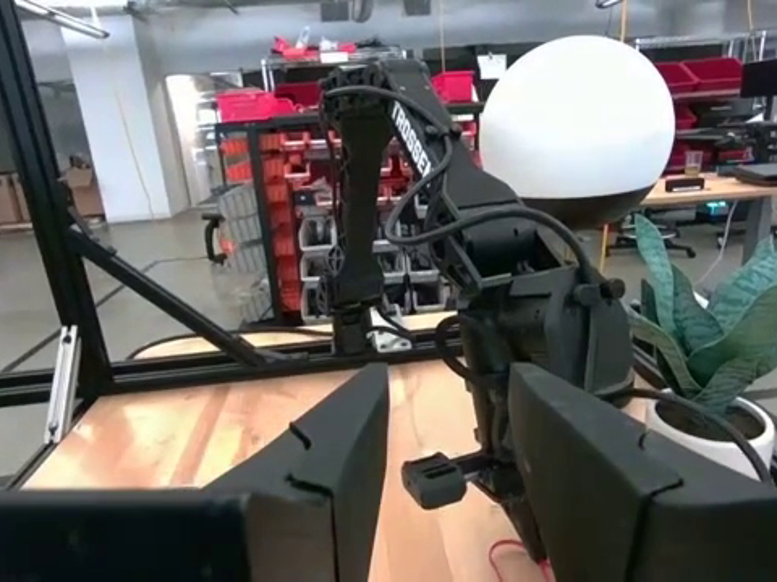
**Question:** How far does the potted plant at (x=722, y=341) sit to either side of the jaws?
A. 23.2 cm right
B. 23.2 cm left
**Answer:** A

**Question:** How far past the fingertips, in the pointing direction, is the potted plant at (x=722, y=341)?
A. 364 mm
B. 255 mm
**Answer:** B

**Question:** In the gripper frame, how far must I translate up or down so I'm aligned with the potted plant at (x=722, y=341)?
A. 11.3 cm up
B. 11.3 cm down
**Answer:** B

